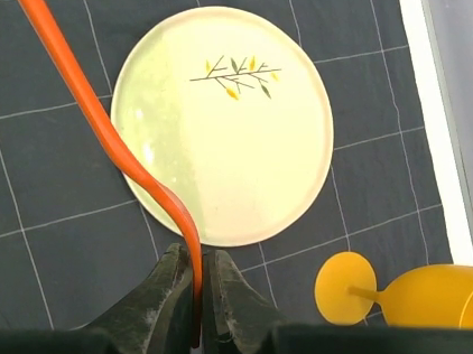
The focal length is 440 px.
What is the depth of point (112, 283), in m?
0.361
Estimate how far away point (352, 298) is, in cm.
44.1
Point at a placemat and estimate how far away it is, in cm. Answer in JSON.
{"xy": [55, 235], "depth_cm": 34.5}
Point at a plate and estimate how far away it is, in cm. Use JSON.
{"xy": [222, 106], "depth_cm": 39.1}
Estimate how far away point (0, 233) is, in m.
0.332
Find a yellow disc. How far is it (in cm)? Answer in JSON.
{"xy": [346, 271], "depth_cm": 44.0}
